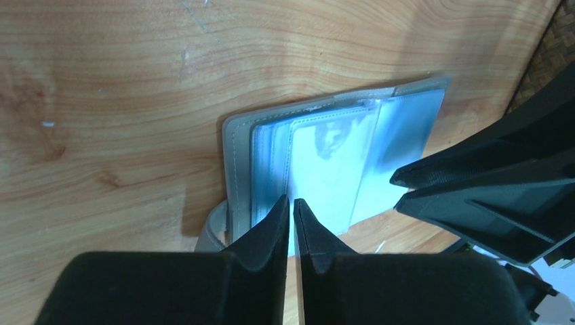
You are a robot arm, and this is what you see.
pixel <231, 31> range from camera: 101 mm
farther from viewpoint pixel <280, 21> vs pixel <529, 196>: pixel <529, 196>
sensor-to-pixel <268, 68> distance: 118 mm
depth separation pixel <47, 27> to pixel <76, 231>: 31 mm
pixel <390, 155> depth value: 196 mm
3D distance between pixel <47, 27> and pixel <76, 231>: 69 mm
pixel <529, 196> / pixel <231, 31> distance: 169 mm
